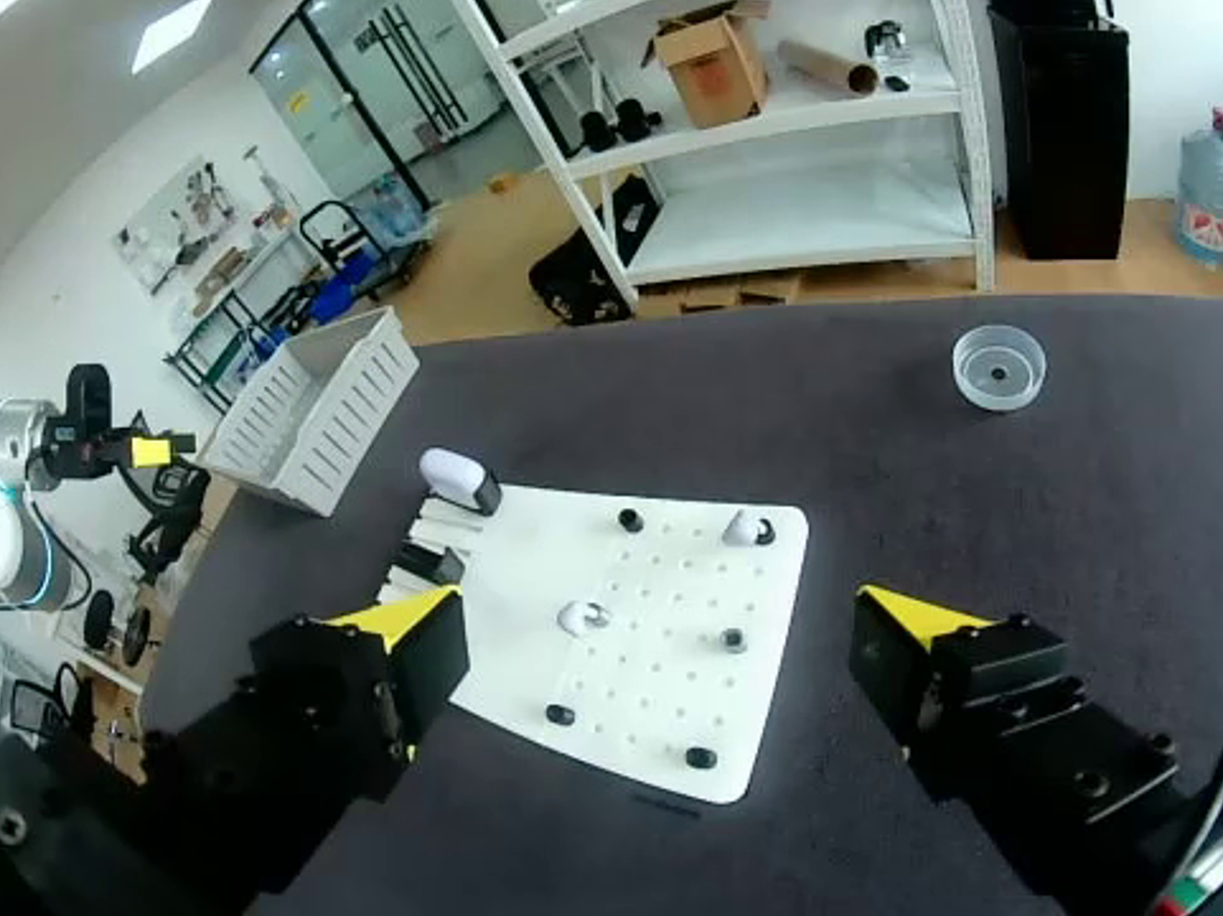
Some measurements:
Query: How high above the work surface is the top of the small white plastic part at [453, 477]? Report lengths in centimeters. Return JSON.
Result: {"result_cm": 5.8}
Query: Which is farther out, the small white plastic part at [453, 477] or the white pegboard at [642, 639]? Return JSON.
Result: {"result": "small white plastic part"}
